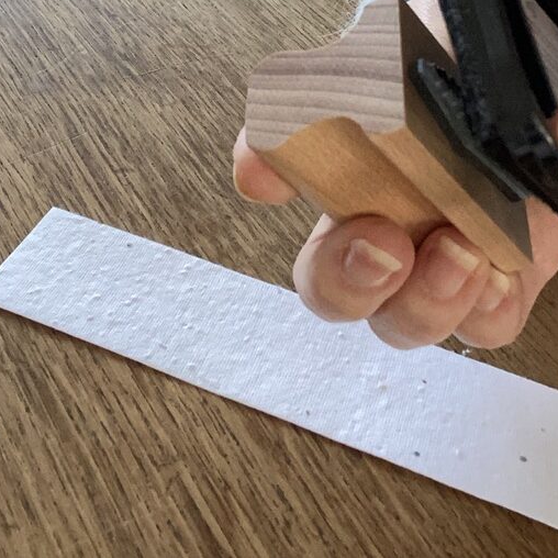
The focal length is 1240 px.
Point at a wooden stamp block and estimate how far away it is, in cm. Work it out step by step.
Pixel: (378, 136)
Endpoints: (275, 55), (527, 261)
Size in pixels = sqrt((527 - 275)^2 + (261 - 55)^2) = 325 px
Real size: about 6.3 cm
Distance = focal length * real size / size in pixels = 1240 * 6.3 / 325 = 24.0 cm
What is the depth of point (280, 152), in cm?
24.0
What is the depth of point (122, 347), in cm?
31.5
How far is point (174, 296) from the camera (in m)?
0.33
